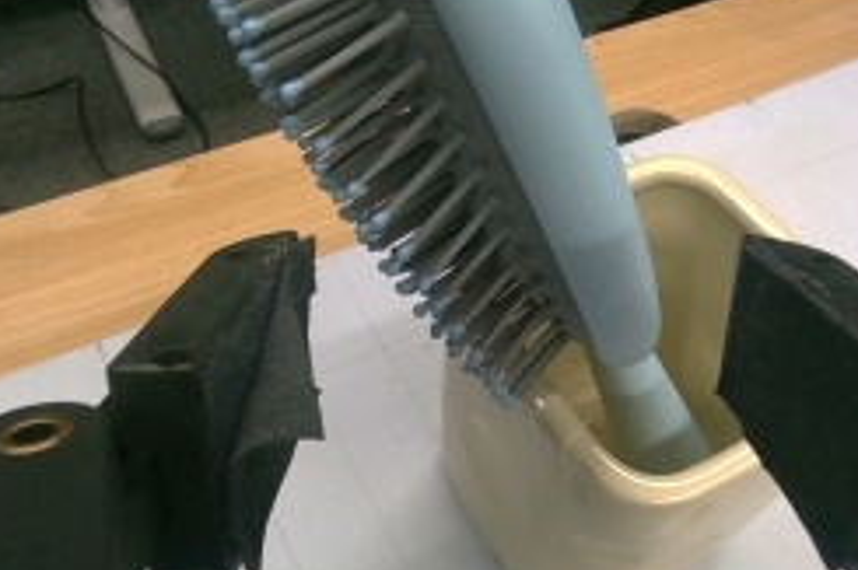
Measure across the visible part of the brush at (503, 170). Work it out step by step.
True span ≈ 3.9 cm
Edge pixels: (359, 237), (607, 123)
Span in pixels = sqrt((607 - 359)^2 + (237 - 123)^2) = 273 px
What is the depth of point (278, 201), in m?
0.346
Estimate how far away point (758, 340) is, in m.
0.106
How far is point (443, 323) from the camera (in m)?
0.127
